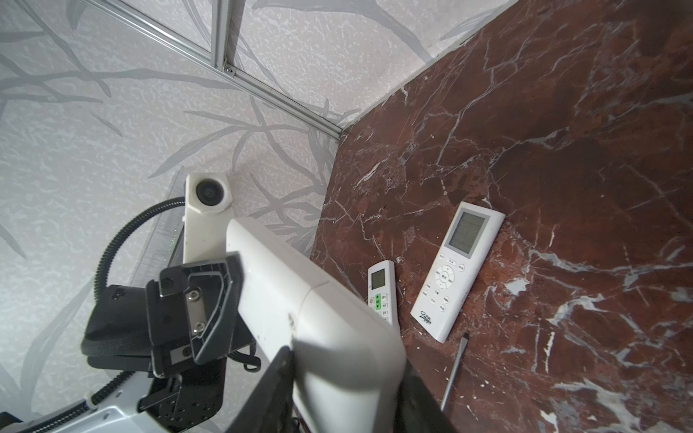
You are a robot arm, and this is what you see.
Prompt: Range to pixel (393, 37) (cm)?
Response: 49.2

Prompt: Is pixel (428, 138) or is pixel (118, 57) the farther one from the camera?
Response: pixel (118, 57)

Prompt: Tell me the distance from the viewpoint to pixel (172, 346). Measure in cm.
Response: 17.0

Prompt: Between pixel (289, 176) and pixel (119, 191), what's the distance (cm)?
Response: 42.8

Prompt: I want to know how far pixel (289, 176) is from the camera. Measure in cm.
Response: 79.0

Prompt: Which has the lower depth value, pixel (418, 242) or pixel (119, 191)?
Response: pixel (418, 242)

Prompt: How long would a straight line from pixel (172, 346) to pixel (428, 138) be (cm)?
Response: 42.7

